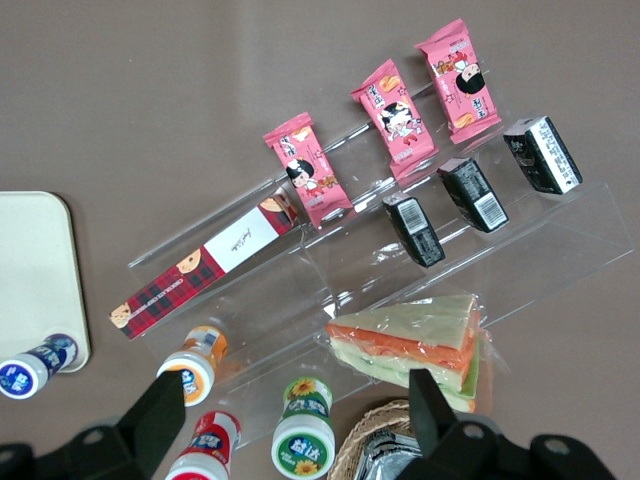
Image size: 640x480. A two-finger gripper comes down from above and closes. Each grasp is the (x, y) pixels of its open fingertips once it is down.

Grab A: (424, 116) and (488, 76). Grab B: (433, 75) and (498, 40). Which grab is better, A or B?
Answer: A

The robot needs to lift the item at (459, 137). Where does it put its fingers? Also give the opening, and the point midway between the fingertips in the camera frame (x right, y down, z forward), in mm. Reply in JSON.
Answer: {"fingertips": [[418, 106], [485, 61]], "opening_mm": 90, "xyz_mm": [148, -182, 445]}

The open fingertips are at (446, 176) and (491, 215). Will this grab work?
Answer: No

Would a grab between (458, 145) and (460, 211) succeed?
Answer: No

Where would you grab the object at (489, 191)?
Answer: [[446, 208], [490, 179]]

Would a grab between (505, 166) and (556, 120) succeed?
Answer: Yes

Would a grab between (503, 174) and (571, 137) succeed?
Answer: Yes

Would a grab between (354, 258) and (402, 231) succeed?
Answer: No

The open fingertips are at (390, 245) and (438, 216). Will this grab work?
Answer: Yes

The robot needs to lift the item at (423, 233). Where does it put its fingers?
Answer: [[389, 238], [433, 214]]

